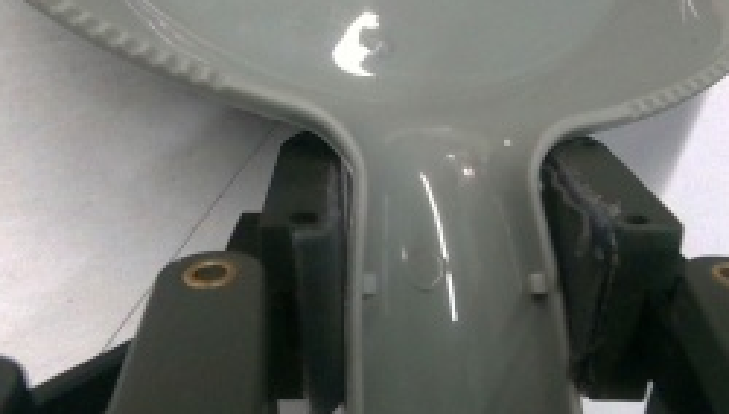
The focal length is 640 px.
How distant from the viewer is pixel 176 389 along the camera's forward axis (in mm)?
61

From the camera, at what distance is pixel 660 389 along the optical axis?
0.08 meters

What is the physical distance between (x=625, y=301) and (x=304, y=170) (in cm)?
5.0

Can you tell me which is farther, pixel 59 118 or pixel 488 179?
pixel 59 118

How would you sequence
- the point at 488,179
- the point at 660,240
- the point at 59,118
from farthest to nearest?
the point at 59,118 > the point at 488,179 > the point at 660,240

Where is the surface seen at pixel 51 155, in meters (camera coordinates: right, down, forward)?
(-0.057, -0.009, 0.118)

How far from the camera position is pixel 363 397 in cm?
8.5

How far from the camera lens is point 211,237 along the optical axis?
0.12 m

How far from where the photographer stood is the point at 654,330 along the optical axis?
0.266 feet

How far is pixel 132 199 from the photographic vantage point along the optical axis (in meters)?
0.12

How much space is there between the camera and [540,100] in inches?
4.52

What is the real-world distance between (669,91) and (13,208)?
11.6 centimetres

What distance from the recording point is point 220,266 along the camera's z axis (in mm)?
80

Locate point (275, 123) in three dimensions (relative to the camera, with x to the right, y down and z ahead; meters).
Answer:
(-0.016, -0.015, 0.119)

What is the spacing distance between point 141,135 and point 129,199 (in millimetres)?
13

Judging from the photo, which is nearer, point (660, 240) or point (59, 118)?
point (660, 240)

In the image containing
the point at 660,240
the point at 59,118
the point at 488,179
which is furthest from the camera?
the point at 59,118

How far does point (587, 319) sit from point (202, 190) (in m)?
0.07

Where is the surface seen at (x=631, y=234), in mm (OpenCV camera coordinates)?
(33, 3, 77)

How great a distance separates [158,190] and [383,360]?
0.06 m

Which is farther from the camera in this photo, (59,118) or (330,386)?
(59,118)

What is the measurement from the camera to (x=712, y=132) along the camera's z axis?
0.15m

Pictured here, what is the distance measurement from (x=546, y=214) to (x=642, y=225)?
2.0cm
